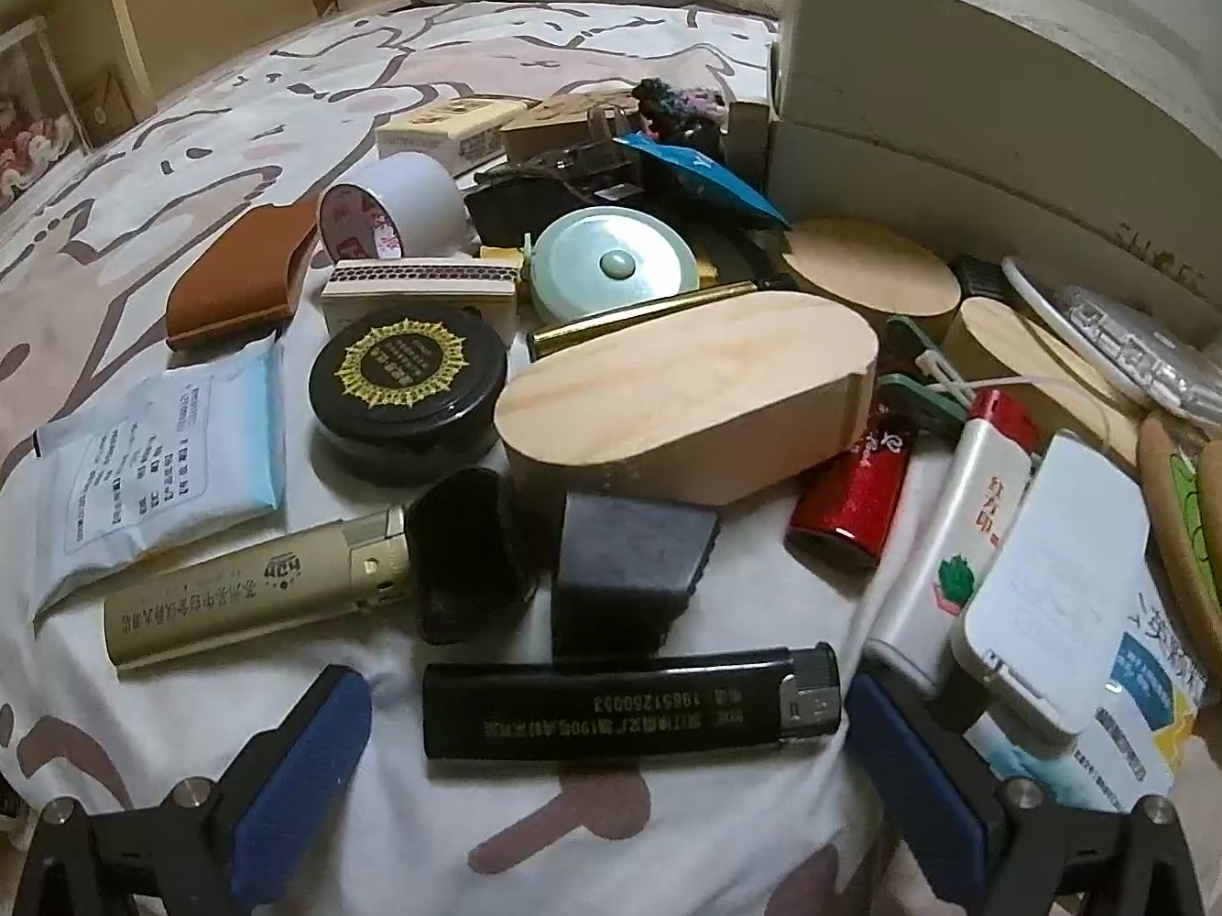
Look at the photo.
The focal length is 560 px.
Which of the red lighter near (853, 489) or the black lighter near (630, 702) could be slid left, as the camera sees it, without getting any closer to the other?
the black lighter

Pushing the gold lighter near (253, 590) from its right side in the image, would it travel toward the edge or the middle of the photo?
the edge

If I exchange the positions of the red lighter near (853, 489) and the gold lighter near (253, 590), which way does the red lighter near (853, 489) travel in this photo, right or left?
left

